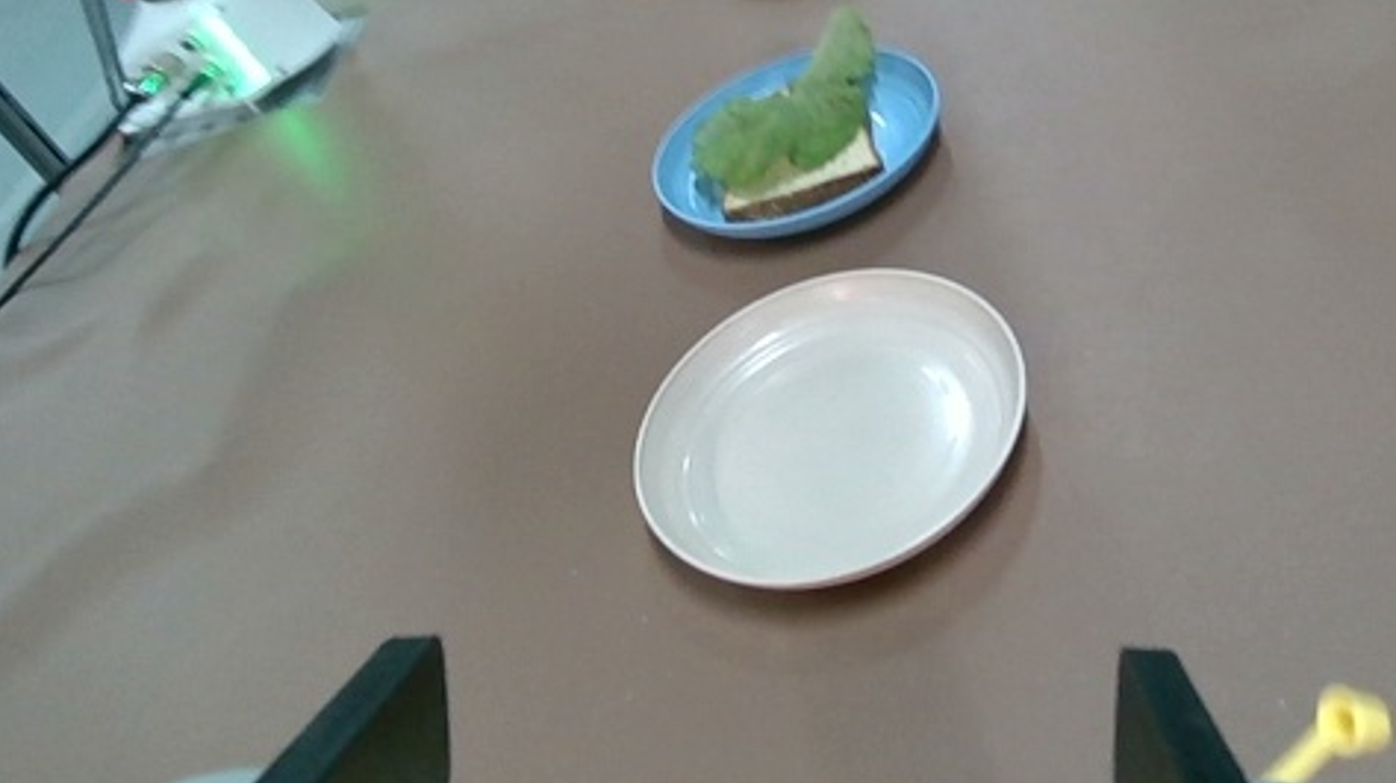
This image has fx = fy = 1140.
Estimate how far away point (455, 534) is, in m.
0.593
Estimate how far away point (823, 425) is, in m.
0.571
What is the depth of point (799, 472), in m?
0.552
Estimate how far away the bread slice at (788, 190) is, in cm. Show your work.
Actual size ≈ 10.3 cm
Edges: (730, 219), (875, 147)
Apparent size = √((875 − 730)² + (219 − 147)²) = 162 px
Depth = focal length × actual size ÷ apparent size = 1140 × 10.3 ÷ 162 = 72.5 cm
